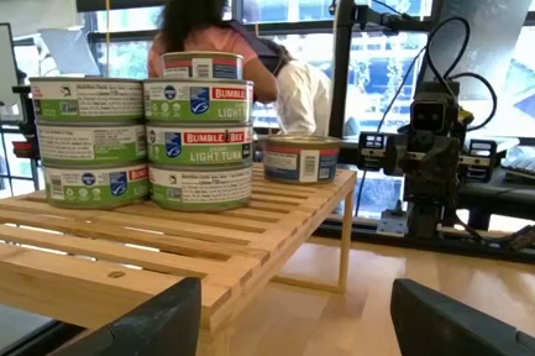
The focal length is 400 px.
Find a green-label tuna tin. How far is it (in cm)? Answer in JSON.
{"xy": [182, 100], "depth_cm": 28.0}
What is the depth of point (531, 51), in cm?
269.9
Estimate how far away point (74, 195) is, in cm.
30.2
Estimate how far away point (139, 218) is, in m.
0.284
